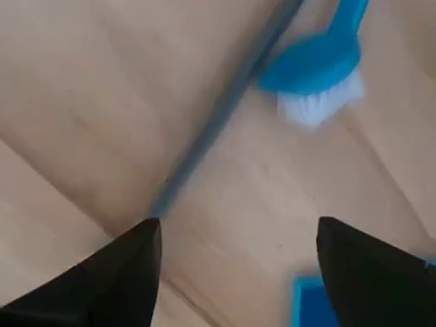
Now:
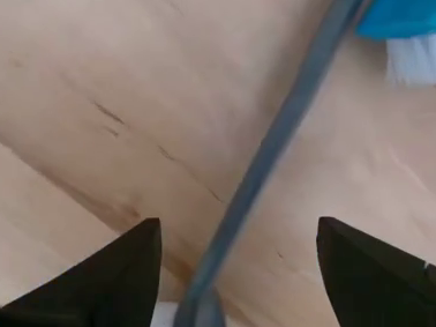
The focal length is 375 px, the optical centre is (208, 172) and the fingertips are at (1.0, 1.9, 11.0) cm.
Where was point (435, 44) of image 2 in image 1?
[302, 102]
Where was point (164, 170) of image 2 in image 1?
[116, 164]
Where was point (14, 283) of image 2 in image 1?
[3, 244]
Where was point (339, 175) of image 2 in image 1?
[242, 177]
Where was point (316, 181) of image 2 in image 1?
[225, 181]
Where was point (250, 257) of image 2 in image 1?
[174, 232]
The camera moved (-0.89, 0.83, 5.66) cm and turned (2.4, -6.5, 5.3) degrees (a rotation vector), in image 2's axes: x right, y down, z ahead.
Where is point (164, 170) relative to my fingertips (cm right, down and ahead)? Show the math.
Match in image 1: (116, 164)
Lens distortion: small
Corrected for the turn = (116, 164) rotated by (-2.4, 6.5, -5.3) degrees = (160, 186)
Shift in y = 186 - 170 = 16 px
Pixels from centre = 186 - 172 = 14 px
Depth = (focal length × move down - pixels from centre × move ahead) / shift = (375 × 0.83 - 14 × 5.66) / 16 = (311.25 - 79.24) / 16 = 232.01 / 16 = 14.5 cm
Right of the camera = (x - centre x) × depth / focal length = (164 - 208) × 14.5 / 375 = -1.7 cm
Down from the camera = (y - centre y) × depth / focal length = (170 - 172) × 14.5 / 375 = -0.1 cm
From the fingertips = (right, down, depth) - fingertips = (-1.7, -0.1, 14.5) - (1.0, 1.9, 11.0) = (-2.7, -2.0, 3.5) cm
If I closed now, would that point be between the fingertips? no
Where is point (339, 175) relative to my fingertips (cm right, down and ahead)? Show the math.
Match in image 1: (242, 177)
Lens distortion: small
Corrected for the turn = (242, 177) rotated by (-2.4, 6.5, -5.3) degrees = (287, 188)
Shift in x = 287 - 339 = -52 px
Pixels from centre = 287 - 208 = 79 px
Depth = (focal length × move right - pixels from centre × move ahead) / shift = (375 × (-0.89) - 79 × 5.66) / (-52) = (-333.75 - 447.14) / (-52) = -780.89 / (-52) = 15.0 cm
Right of the camera = (x - centre x) × depth / focal length = (339 - 208) × 15.0 / 375 = 5.2 cm
Down from the camera = (y - centre y) × depth / focal length = (175 - 172) × 15.0 / 375 = 0.1 cm
From the fingertips = (right, down, depth) - fingertips = (5.2, 0.1, 15.0) - (1.0, 1.9, 11.0) = (4.2, -1.8, 4.0) cm
If I closed now, would that point be between the fingertips? no
